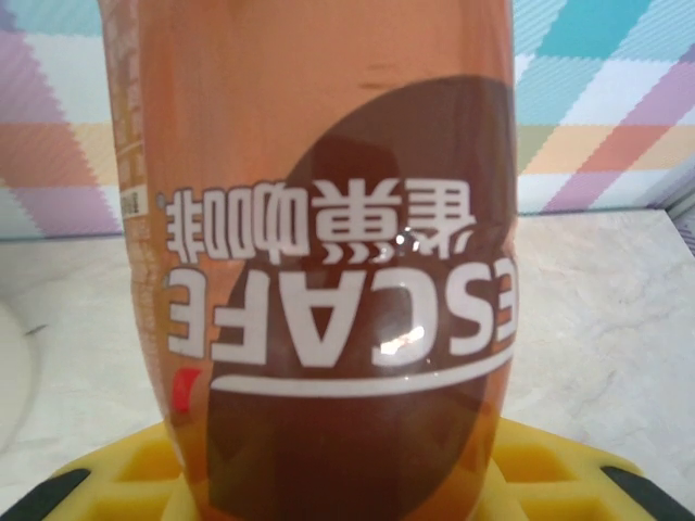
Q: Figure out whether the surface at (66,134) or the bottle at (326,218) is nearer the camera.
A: The bottle at (326,218).
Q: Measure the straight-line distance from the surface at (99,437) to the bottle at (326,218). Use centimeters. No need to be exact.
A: 47 centimeters.
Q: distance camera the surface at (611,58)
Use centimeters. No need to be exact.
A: 43 centimeters.
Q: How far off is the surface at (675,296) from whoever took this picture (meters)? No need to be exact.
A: 0.62 meters.
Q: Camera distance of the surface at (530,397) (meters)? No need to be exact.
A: 0.51 meters.
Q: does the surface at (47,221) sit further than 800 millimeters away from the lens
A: No.
